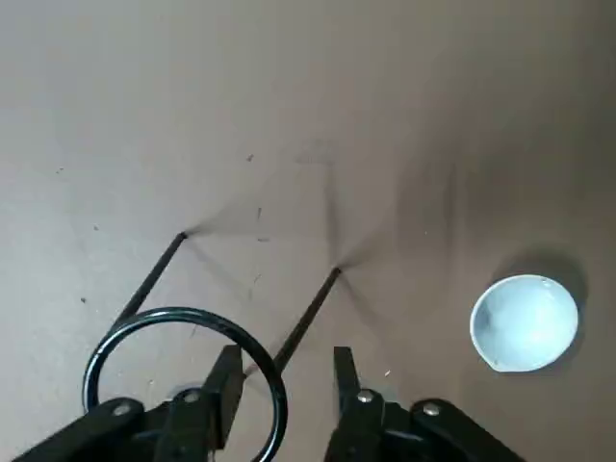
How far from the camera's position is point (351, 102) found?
0.776ft

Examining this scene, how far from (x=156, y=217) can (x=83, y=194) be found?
54 mm

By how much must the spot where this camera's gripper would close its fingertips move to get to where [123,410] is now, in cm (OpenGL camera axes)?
(-4.2, 0.6, 5.5)

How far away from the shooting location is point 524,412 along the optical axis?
27.1 centimetres

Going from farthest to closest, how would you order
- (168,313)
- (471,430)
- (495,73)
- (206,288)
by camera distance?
(206,288) → (495,73) → (168,313) → (471,430)

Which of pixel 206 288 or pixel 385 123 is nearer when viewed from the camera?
pixel 385 123

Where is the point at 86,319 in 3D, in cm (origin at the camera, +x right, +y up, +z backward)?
(-16.8, -6.5, -27.8)

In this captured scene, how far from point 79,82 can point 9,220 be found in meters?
0.114

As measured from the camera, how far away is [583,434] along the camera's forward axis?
27.1 centimetres

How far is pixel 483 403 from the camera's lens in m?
0.271

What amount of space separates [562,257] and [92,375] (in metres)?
0.277

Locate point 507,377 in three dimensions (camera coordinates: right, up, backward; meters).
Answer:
(0.143, -0.105, -0.266)

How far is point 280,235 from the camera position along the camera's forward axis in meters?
0.256

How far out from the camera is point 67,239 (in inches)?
10.50

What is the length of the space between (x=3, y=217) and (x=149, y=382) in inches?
6.34

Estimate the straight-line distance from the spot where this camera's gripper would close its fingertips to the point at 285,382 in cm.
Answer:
13.5

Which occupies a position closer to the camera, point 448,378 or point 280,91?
point 280,91

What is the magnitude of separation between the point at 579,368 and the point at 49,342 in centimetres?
39.2

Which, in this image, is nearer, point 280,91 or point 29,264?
point 280,91

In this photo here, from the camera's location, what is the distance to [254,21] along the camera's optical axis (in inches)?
9.09

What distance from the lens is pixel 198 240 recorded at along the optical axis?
260mm

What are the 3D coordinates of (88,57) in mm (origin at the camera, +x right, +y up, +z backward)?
(-145, 115, -241)

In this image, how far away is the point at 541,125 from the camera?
232 millimetres

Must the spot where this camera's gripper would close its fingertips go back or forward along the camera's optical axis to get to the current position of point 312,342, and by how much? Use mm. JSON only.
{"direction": "forward", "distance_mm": 114}

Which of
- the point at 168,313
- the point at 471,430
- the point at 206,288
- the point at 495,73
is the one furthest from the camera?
the point at 206,288

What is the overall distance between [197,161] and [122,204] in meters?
0.063

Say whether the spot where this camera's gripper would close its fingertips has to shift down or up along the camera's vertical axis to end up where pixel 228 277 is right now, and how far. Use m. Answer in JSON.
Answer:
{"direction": "up", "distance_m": 0.023}
